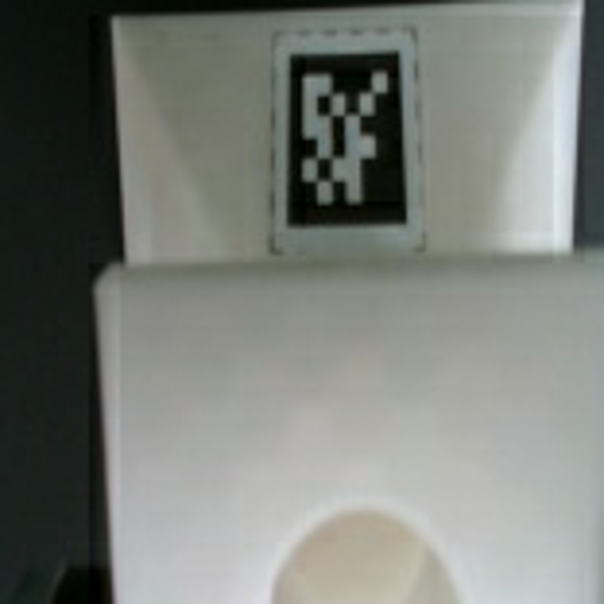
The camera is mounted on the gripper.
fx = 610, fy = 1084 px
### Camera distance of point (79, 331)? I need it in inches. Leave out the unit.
5.2

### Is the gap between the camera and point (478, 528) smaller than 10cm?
Yes.

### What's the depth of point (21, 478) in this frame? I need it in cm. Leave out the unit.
13.8

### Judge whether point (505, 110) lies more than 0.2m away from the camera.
No.

